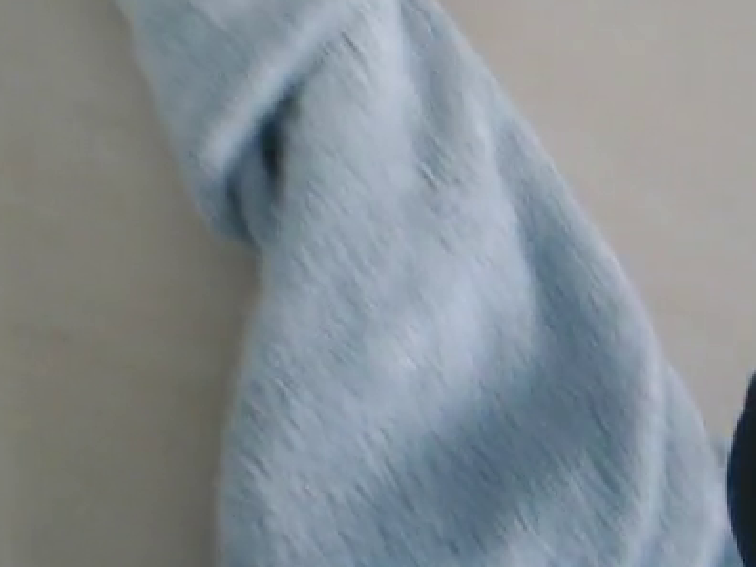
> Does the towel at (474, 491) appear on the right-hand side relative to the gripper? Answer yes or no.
yes
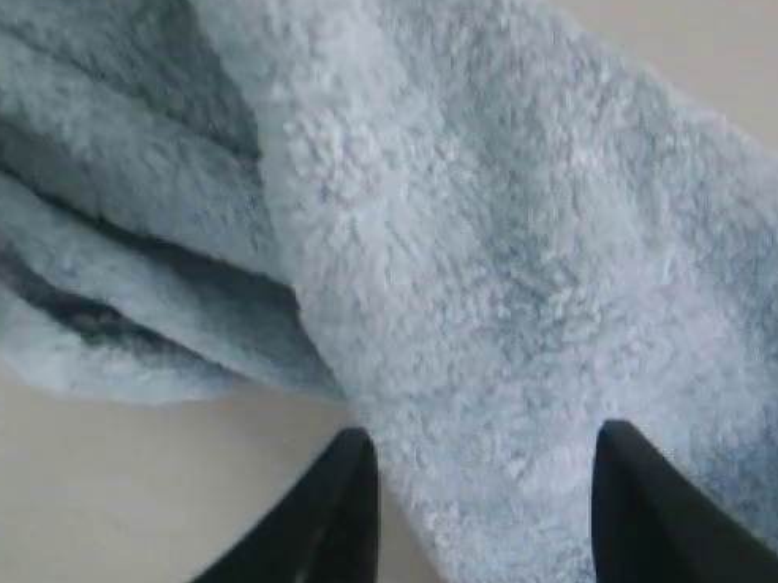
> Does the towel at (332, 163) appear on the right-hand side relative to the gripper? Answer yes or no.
no
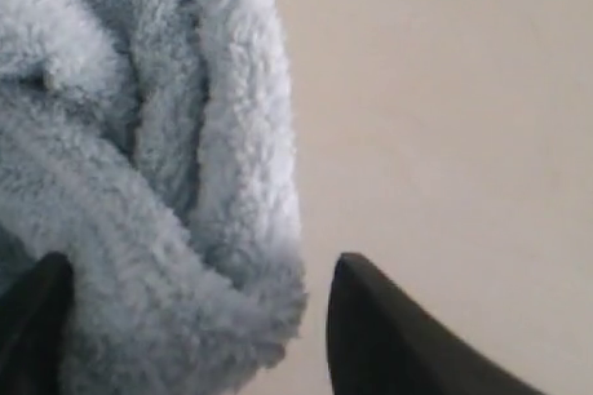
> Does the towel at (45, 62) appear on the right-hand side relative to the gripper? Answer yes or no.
no
